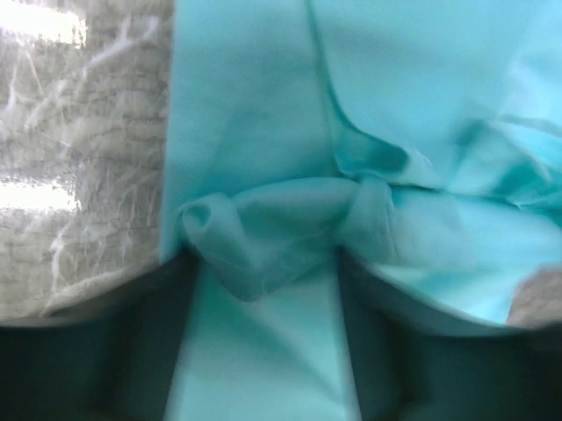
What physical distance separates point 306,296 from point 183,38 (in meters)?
0.119

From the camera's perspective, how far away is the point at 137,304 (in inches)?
3.24

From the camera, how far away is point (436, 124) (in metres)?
0.153

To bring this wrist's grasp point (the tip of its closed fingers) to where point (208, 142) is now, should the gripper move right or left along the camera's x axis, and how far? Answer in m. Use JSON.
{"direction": "left", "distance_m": 0.021}

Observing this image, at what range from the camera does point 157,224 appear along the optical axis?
144mm

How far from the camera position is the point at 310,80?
0.135m

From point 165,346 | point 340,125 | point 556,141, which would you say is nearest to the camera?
point 165,346

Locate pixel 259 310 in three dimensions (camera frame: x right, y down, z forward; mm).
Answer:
(-9, 46, 160)

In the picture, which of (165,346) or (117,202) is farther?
(117,202)

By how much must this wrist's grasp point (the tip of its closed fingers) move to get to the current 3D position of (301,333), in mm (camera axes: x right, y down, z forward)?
(17, 42, 20)

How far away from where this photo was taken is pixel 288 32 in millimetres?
124

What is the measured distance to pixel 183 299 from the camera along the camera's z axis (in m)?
0.114

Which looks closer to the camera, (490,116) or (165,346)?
(165,346)

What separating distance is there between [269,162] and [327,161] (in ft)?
0.083

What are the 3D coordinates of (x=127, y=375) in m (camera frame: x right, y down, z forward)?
(-0.033, 0.036, 0.075)

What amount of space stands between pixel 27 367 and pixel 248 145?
0.340 ft

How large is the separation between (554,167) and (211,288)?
0.540ft

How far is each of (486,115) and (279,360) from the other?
0.153 m

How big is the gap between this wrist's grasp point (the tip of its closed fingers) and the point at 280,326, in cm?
4.1

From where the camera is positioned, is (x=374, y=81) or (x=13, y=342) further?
(x=374, y=81)

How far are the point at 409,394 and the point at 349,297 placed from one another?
0.143 feet

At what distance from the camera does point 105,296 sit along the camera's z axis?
0.087 metres

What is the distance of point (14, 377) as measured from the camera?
48 mm

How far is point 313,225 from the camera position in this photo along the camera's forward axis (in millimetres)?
140

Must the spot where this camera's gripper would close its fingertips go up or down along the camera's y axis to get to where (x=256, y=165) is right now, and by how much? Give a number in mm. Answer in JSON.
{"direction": "up", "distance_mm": 37}

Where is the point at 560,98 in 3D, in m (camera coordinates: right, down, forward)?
(0.136, -0.055, 0.164)

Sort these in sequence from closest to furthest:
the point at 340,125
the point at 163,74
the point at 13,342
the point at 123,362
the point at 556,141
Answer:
the point at 13,342 → the point at 123,362 → the point at 163,74 → the point at 340,125 → the point at 556,141
